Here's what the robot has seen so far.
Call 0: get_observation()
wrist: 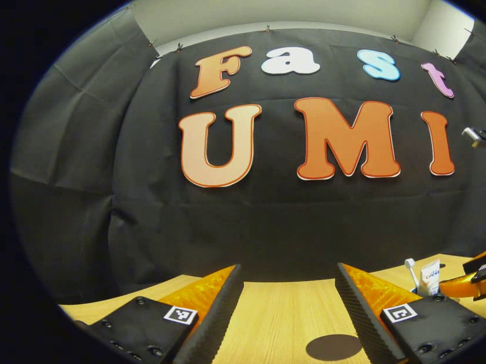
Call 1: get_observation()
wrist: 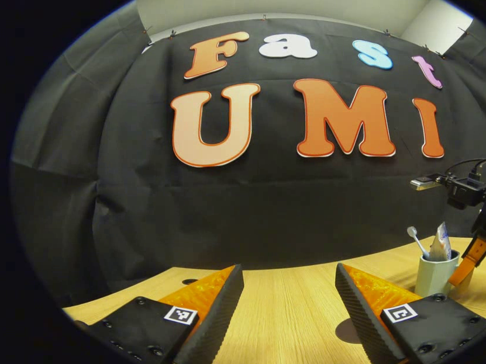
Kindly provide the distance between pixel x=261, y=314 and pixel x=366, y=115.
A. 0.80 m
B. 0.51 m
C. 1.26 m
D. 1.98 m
A
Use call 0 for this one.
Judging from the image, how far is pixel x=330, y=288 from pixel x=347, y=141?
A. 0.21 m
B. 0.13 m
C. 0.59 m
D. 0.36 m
C
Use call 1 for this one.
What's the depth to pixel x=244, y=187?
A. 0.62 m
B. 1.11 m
A
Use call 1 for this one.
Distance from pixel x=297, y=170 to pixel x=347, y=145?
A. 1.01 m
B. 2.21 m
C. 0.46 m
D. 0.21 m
D
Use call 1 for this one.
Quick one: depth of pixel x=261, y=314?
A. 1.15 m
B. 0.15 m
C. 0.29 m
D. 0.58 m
C
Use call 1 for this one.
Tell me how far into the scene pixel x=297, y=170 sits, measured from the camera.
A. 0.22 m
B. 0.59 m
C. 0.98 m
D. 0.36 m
B
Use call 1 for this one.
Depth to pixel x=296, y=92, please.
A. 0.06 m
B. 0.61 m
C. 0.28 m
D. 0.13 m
B
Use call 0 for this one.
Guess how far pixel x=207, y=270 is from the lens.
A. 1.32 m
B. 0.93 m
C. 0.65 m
C
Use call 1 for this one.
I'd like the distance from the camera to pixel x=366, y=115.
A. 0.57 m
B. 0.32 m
A
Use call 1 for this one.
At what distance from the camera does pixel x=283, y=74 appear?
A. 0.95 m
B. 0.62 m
B
